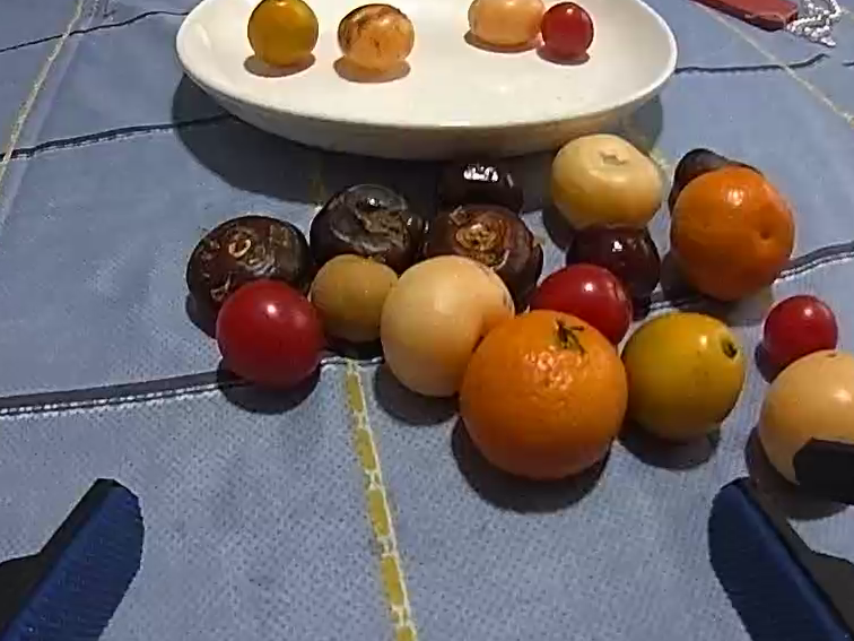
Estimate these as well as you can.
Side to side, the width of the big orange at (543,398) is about 4.2 cm.
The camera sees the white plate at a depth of 32.9 cm.
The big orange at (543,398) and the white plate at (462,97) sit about 20.1 cm from each other.
